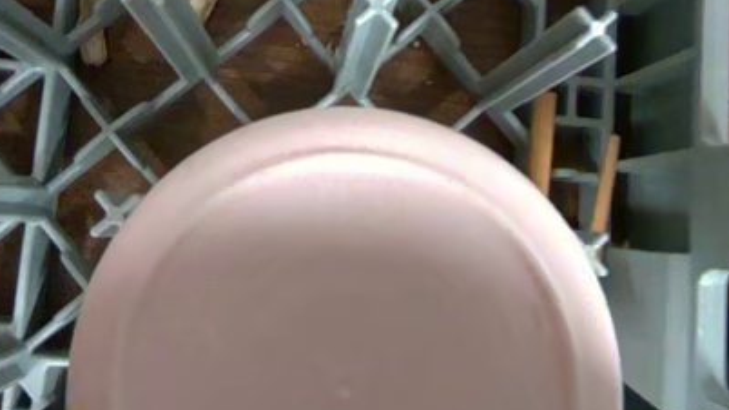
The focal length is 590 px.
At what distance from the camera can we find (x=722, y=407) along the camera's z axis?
0.160 meters

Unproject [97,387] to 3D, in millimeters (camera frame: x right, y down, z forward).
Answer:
(-31, 21, 69)

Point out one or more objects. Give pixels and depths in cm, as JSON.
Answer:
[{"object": "pink cup", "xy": [349, 300], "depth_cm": 7.0}]

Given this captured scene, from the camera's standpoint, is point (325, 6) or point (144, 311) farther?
point (325, 6)

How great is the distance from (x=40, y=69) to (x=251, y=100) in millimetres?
74

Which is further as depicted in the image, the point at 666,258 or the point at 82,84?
the point at 82,84

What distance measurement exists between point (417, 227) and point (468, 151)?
12mm

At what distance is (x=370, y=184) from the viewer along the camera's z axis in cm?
7.3

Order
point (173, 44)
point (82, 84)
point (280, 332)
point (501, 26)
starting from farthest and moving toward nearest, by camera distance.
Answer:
point (501, 26) > point (82, 84) > point (173, 44) > point (280, 332)

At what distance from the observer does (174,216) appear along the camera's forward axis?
0.235 ft

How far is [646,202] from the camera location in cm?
20.3

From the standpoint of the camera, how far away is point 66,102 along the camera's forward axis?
209mm

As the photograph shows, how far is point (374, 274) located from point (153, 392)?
0.029m

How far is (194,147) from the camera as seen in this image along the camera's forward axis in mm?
216

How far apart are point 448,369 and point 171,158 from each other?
0.171 m

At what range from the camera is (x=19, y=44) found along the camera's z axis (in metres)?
0.178

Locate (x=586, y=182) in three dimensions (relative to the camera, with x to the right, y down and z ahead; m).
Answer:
(0.081, -0.009, 0.218)

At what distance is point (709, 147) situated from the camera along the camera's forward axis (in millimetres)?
168
